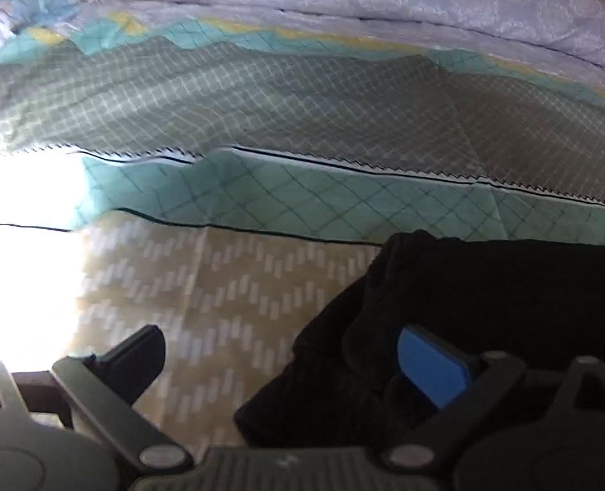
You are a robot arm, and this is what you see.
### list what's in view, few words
patterned bedspread, black fabric, lilac bedding, gripper jaws

### How far does the camera sit from the spot @ (221, 286)? Report lengths in centimeters.
25.0 centimetres.

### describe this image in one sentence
A gripper's open jaws point at a dark piece of fabric lying on a patterned bedspread, with bright light washing out the left side.

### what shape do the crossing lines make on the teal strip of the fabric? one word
diamonds

### Please report the distance between the lens and pixel (80, 272). Report lengths in centimeters.
24.3 centimetres.

### From where this photo was taken, how far away is pixel (185, 431)? Report lengths in centimeters.
18.8 centimetres.

### Please report the distance between the lens and the grey-green checked blanket @ (277, 111). Report lengths in centimeters.
37.7 centimetres.

